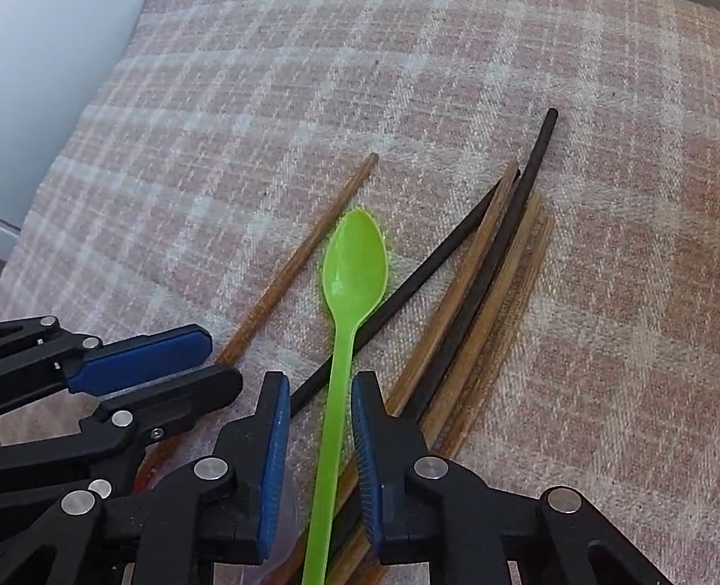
**Let me know the depth of the bright green plastic spoon @ x=340, y=340.
(1) 14.6 cm
(2) 23.3 cm
(3) 9.1 cm
(4) 37.1 cm**
(1)

**Out of the point at x=265, y=141 and the point at x=582, y=467, which is closer in?
(1) the point at x=582, y=467
(2) the point at x=265, y=141**
(1)

**Tell which is farther away: the point at x=2, y=48 or the point at x=546, y=82.
(1) the point at x=2, y=48
(2) the point at x=546, y=82**
(1)

**depth from camera for the point at x=159, y=280
(1) 9.7 cm
(2) 19.2 cm**
(2)

**Distance between the point at x=265, y=141 and the bright green plastic spoon @ x=340, y=340 please
(1) 2.1 cm
(2) 10.7 cm
(3) 3.6 cm
(4) 6.2 cm**
(2)

